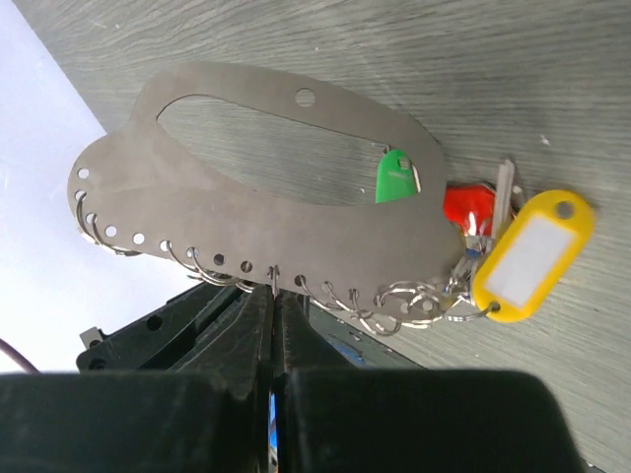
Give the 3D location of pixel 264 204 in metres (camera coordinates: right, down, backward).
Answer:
(-0.018, -0.011, -0.153)

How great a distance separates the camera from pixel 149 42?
0.980ft

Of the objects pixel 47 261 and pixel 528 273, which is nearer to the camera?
pixel 528 273

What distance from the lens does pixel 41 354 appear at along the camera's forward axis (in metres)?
0.689

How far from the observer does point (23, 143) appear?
0.600 m

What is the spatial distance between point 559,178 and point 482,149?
0.027 metres

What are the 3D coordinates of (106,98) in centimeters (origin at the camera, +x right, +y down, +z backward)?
(-24.1, -16.0, -47.5)

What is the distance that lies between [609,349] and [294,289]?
13.5 cm

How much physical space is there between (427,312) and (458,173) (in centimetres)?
6.0

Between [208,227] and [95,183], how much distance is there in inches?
1.65

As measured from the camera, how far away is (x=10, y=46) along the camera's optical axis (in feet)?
1.845

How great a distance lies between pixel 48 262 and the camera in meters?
0.663

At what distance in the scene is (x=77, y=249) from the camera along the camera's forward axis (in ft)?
2.261

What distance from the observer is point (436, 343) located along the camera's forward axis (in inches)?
11.54

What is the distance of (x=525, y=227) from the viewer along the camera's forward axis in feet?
0.479

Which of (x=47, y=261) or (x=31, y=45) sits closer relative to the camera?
(x=31, y=45)
